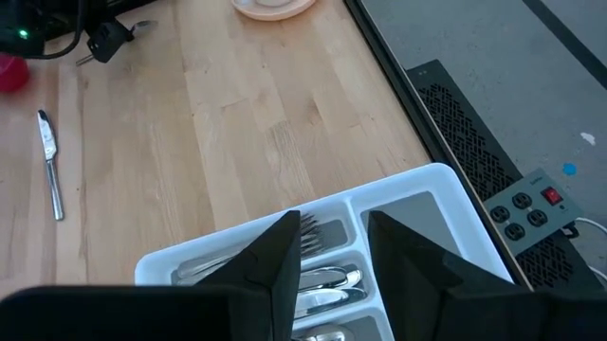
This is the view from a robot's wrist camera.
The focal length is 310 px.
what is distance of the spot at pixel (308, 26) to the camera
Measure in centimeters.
I'd estimate 52.5 centimeters.
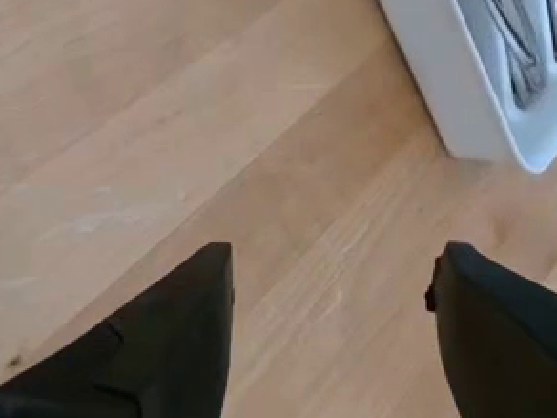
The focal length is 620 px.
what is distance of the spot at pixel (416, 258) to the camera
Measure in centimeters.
I'd estimate 31.7 centimeters.
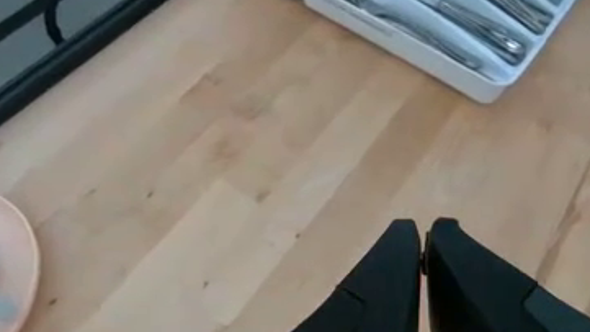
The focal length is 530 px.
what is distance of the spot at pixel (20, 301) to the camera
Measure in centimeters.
I'd estimate 43.0 centimeters.
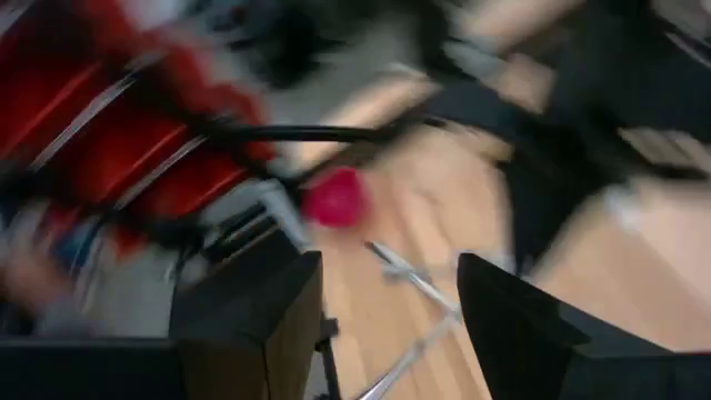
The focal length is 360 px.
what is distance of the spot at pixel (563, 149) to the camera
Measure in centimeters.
I'd estimate 19.8 centimeters.
